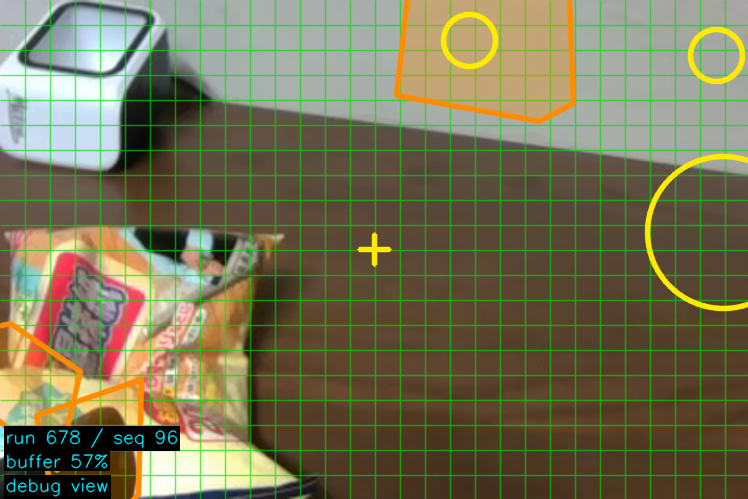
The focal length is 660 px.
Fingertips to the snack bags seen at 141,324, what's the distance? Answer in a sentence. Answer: The distance from the fingertips to the snack bags seen at 141,324 is 23.4 cm.
